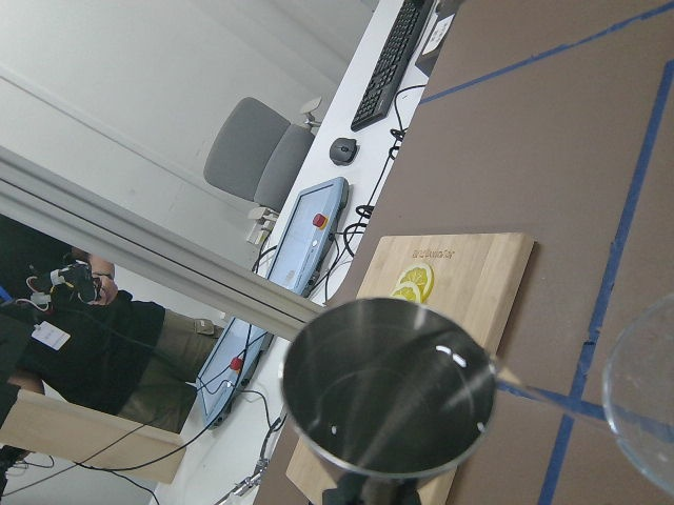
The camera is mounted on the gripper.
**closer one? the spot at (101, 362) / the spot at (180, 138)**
The spot at (101, 362)

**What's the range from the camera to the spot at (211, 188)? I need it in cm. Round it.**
Approx. 259 centimetres

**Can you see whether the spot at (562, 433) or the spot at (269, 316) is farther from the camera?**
The spot at (269, 316)

